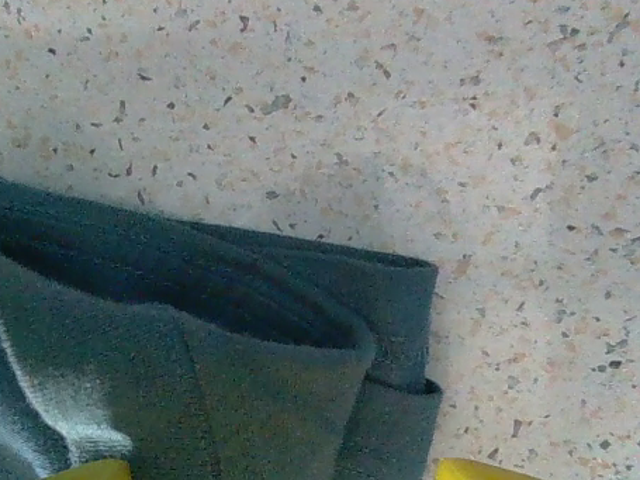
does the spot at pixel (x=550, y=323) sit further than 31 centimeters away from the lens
No.
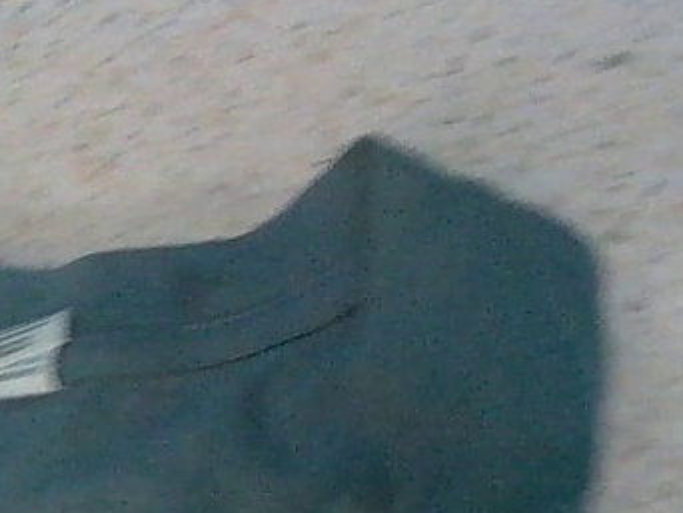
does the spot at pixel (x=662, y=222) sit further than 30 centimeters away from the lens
No.
